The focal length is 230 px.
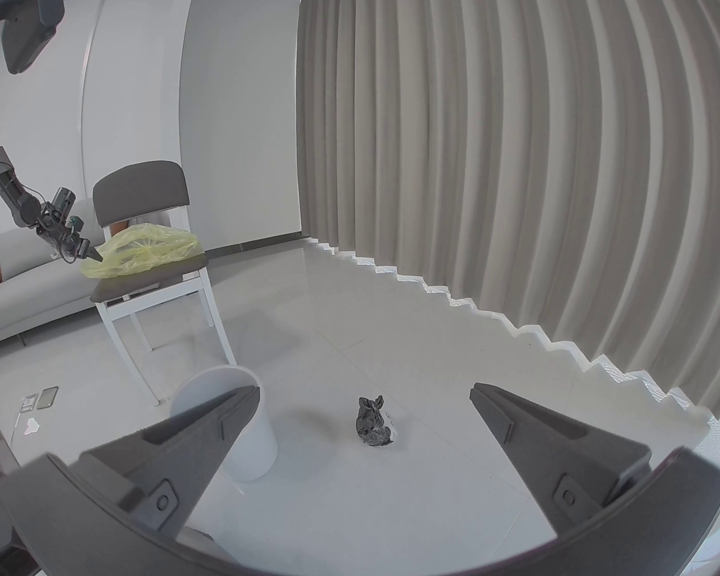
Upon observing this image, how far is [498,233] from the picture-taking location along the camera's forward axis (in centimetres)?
92.5

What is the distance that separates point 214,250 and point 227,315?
1.210m

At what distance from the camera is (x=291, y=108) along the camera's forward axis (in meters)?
1.901

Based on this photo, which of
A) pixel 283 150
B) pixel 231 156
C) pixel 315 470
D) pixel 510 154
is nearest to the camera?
pixel 315 470

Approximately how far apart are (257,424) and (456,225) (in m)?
1.151

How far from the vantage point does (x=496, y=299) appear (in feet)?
3.509

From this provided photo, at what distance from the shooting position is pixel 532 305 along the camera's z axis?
0.896 meters

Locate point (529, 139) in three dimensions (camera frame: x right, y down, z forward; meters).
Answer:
(0.704, -0.602, 0.697)

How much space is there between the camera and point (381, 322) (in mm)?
1116

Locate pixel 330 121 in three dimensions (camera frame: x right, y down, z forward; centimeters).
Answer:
(-24.8, -134.5, 159.0)

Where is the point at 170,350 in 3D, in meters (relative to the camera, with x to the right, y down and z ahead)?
(-0.892, 0.303, 0.879)

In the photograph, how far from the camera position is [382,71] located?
106.0 cm

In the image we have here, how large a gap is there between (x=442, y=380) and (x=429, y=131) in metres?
1.212

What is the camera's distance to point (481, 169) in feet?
2.998

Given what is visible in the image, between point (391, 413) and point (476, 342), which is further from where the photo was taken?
point (476, 342)

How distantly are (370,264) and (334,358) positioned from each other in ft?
3.478

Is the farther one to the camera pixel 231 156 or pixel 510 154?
pixel 231 156

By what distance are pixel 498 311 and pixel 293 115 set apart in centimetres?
251.1

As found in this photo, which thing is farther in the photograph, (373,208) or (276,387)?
(373,208)

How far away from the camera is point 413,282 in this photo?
59.61 inches

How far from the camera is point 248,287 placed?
1.476 meters

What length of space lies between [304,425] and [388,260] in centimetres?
126.3

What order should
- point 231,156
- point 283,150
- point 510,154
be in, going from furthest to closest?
point 283,150 → point 231,156 → point 510,154
